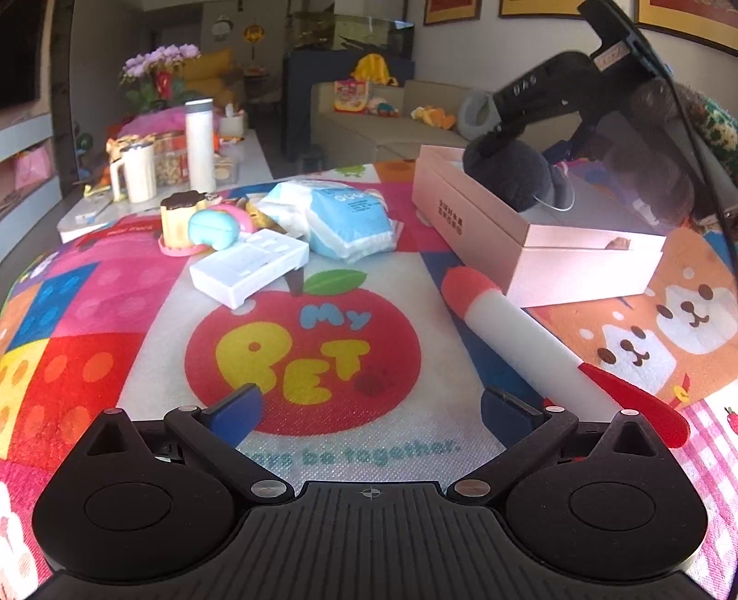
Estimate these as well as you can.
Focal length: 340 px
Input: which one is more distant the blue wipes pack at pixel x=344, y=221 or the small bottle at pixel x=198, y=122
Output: The small bottle is deeper.
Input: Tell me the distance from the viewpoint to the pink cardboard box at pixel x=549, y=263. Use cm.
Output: Close to 21.4 centimeters.
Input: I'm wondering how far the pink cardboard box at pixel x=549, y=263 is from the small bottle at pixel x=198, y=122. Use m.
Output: It's about 0.713 meters.
